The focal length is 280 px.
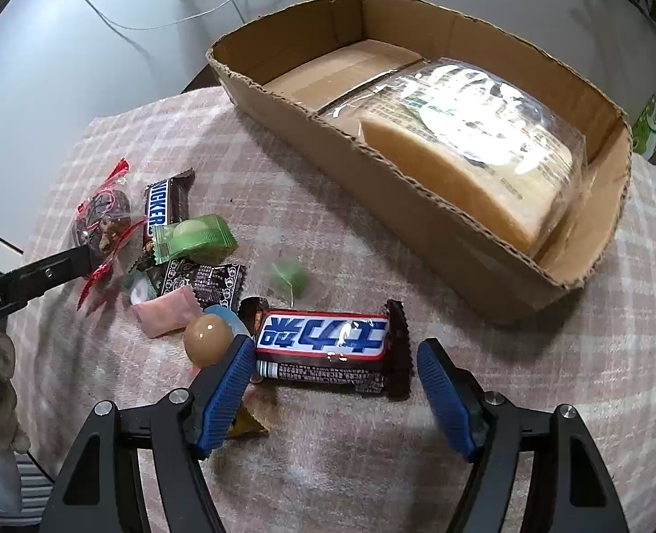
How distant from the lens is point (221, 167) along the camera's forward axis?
7.00 inches

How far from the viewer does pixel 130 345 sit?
13.9 cm

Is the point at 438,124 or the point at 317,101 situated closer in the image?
the point at 438,124

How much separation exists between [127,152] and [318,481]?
31.6 centimetres

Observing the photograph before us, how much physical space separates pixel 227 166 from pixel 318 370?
147 millimetres

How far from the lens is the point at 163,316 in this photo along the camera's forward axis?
133 millimetres

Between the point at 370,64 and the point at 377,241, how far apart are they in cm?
16.8

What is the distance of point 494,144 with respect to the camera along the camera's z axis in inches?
4.10

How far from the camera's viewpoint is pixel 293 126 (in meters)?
0.120

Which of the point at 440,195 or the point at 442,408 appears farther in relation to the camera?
the point at 440,195

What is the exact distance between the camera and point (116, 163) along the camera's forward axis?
0.213m

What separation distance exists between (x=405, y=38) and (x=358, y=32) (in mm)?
54

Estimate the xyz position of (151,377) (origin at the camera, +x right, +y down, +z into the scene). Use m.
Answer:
(-0.103, 0.064, 0.130)

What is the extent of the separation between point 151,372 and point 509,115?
0.241 metres

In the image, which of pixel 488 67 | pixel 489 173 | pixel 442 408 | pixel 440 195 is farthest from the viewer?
pixel 488 67

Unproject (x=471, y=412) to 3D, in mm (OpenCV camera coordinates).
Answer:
(41, 42, 65)

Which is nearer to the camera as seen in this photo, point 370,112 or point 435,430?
point 435,430

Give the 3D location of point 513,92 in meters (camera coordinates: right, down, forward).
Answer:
(0.099, -0.094, 0.104)

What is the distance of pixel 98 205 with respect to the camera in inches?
5.26

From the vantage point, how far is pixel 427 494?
0.090 metres

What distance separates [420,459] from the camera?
0.098 metres

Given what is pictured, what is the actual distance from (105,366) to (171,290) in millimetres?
82

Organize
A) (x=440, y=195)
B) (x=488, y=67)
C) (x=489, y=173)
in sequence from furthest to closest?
(x=488, y=67)
(x=440, y=195)
(x=489, y=173)
